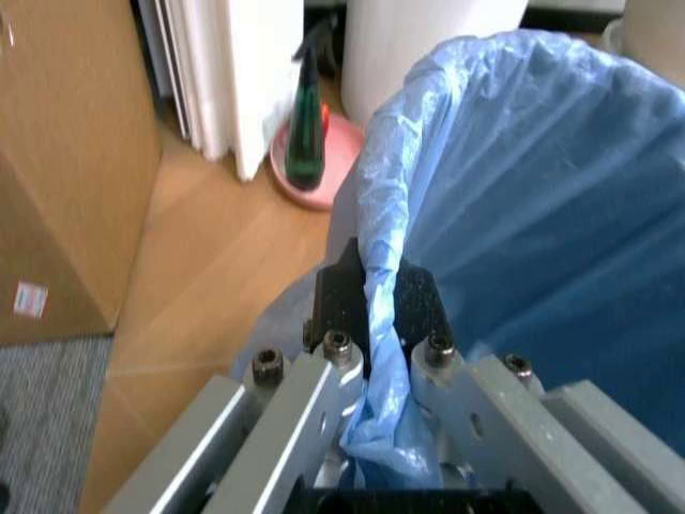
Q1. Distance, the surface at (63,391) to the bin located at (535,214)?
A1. 22.5 in or so.

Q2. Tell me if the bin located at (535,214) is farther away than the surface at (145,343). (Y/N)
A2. N

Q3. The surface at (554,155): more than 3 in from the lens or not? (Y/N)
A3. Y

